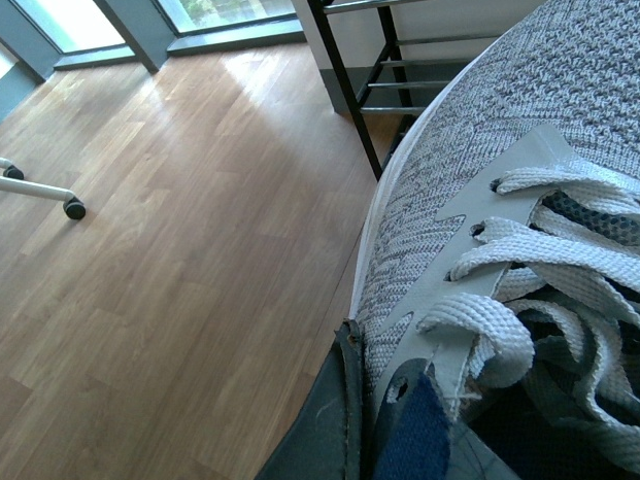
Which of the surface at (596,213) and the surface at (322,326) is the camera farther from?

surface at (322,326)

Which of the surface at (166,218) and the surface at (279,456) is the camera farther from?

surface at (166,218)

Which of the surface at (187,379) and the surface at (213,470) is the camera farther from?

surface at (187,379)

